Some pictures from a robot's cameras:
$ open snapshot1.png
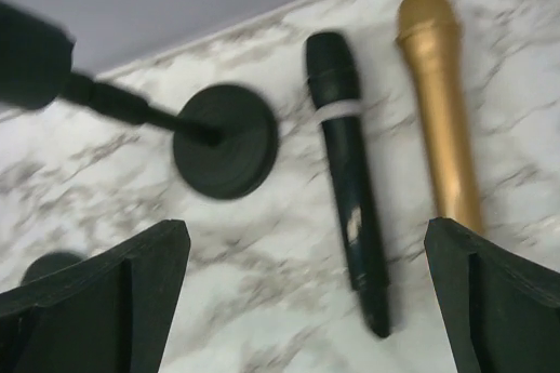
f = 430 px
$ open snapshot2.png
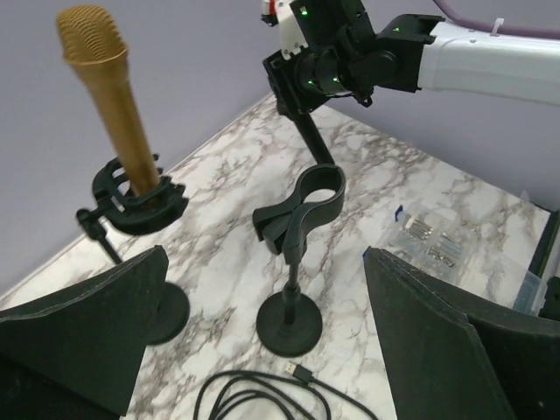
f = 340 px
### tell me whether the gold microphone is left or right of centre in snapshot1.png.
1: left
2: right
2: right

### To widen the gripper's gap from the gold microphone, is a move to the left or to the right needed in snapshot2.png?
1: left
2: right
2: right

